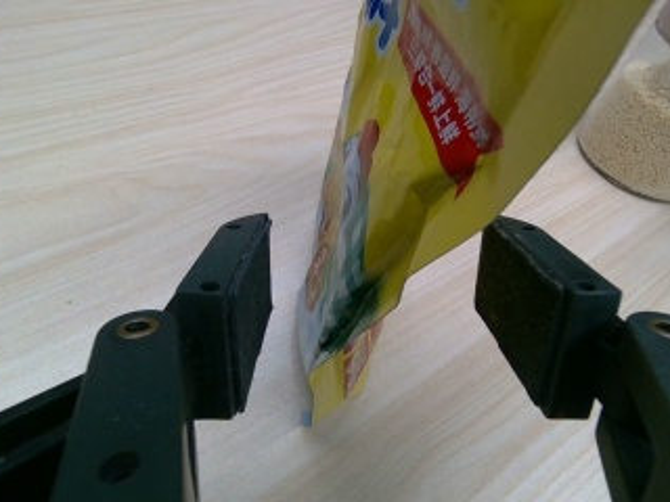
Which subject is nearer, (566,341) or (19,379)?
(566,341)

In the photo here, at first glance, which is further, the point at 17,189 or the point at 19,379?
the point at 17,189

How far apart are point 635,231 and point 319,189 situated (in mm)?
175

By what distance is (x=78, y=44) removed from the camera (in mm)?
270

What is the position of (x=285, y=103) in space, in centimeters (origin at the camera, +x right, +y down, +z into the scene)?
(-2.9, -8.6, 26.7)

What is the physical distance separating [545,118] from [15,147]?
0.785 feet

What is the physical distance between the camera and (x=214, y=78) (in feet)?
0.890

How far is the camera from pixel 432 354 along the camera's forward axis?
0.588ft

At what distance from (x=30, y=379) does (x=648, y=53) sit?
313mm

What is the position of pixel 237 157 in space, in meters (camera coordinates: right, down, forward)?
(-0.049, -0.047, 0.231)

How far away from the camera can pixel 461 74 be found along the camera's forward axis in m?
0.064

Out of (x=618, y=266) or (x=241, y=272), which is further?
(x=618, y=266)

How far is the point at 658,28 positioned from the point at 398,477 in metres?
0.249

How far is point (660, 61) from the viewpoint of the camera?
0.741 feet

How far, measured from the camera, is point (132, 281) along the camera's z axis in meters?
0.179

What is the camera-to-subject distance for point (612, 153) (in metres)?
0.259

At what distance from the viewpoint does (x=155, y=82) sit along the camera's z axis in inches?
10.22
